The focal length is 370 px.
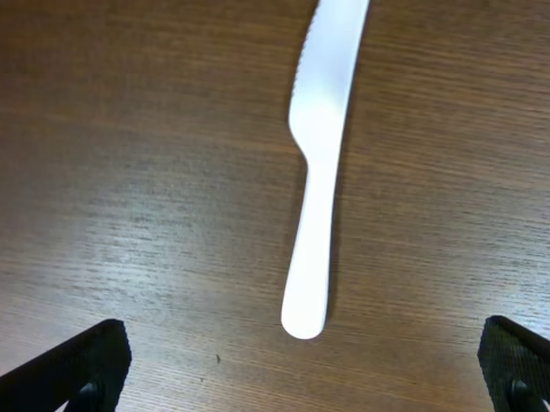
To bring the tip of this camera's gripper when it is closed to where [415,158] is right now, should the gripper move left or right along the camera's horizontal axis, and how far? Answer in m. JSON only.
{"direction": "right", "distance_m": 0.051}

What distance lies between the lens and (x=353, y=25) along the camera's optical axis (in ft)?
0.438

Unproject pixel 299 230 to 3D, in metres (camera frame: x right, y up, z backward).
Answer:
(0.011, -0.011, -0.169)

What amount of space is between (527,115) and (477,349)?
11.8 centimetres

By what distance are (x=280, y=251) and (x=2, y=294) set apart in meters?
0.167

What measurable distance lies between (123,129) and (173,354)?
13.0 cm

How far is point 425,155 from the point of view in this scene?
0.484ft

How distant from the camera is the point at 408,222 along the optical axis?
6.32 inches

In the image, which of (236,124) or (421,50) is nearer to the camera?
(421,50)

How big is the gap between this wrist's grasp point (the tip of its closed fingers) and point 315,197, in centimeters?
7.7

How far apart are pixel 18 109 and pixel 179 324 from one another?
0.425ft

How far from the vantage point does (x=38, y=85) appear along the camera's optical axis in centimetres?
16.9

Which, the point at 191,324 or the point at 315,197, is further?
the point at 191,324

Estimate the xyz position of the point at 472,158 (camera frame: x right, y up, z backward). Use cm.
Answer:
(8.0, 1.9, -14.4)

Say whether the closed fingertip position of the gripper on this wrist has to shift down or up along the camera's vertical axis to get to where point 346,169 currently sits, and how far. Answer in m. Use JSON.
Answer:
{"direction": "up", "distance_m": 0.049}

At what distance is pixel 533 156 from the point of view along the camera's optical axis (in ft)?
0.457

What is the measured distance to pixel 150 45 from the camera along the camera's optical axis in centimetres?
15.2

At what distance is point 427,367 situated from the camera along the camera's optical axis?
191 millimetres

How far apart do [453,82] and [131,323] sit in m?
0.203

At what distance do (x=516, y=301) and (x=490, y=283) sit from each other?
0.054ft

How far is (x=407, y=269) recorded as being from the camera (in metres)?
0.170

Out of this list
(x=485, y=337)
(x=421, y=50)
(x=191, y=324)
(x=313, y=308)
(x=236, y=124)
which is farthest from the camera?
(x=191, y=324)

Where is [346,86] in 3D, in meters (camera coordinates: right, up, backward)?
(0.028, 0.046, -0.141)

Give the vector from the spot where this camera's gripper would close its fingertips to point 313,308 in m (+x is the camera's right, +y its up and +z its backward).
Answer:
(0.012, -0.017, -0.088)

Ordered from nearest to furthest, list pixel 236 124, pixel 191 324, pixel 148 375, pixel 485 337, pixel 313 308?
pixel 485 337
pixel 236 124
pixel 313 308
pixel 191 324
pixel 148 375

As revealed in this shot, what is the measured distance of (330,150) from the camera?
0.152 metres
